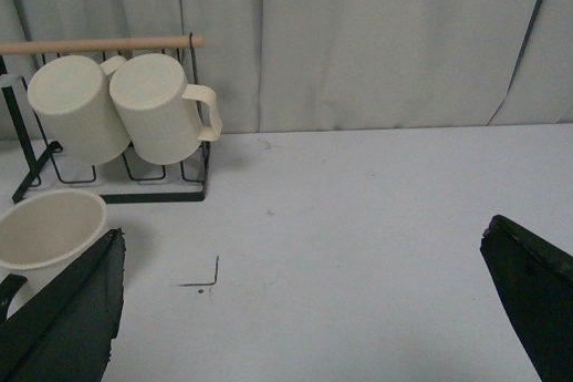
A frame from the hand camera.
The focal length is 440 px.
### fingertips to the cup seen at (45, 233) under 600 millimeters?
yes

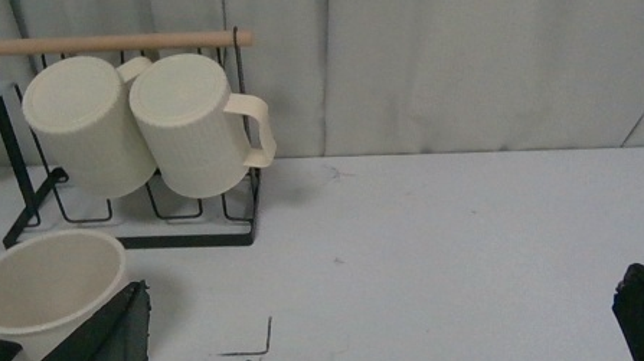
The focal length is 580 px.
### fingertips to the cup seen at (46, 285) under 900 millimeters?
yes

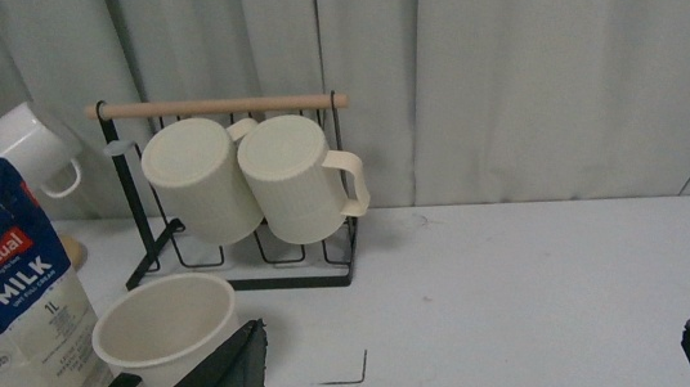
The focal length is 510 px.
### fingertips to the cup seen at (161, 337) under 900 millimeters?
yes

